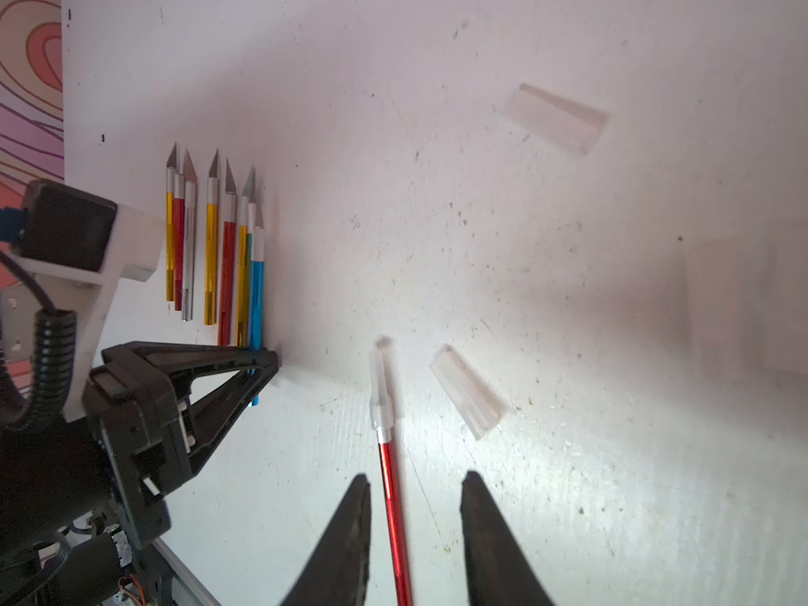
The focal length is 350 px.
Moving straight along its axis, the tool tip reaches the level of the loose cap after 7.1 centimetres.
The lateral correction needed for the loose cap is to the right.
